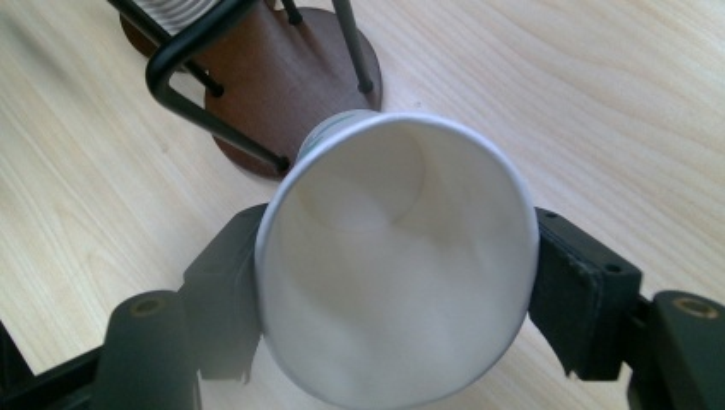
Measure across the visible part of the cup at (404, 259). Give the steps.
Real span ≈ 6.2 cm
Opposite edges: (255, 259), (536, 259)
Span in the image = 536 - 255 = 281 px
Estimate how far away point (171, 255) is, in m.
0.224
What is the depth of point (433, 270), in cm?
12.3
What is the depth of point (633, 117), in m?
0.195
